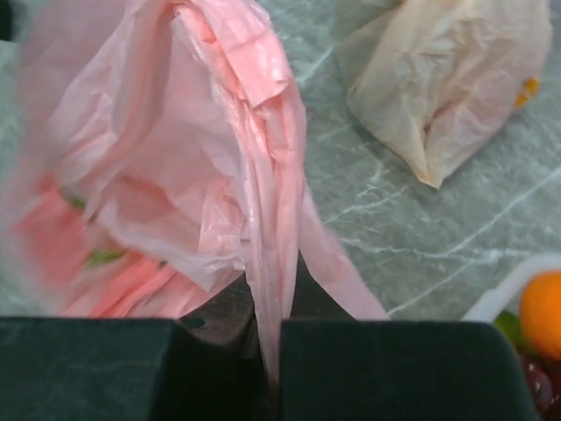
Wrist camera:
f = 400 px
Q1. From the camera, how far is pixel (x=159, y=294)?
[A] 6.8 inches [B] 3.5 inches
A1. A

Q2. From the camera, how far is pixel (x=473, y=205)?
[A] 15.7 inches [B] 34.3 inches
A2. A

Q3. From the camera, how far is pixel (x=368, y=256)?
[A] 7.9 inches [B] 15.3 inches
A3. B

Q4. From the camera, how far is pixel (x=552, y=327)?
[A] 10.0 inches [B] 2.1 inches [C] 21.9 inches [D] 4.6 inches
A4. A

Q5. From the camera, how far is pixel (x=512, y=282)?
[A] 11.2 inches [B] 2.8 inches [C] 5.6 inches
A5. A

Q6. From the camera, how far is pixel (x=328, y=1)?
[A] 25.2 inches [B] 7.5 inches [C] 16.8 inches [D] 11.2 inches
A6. C

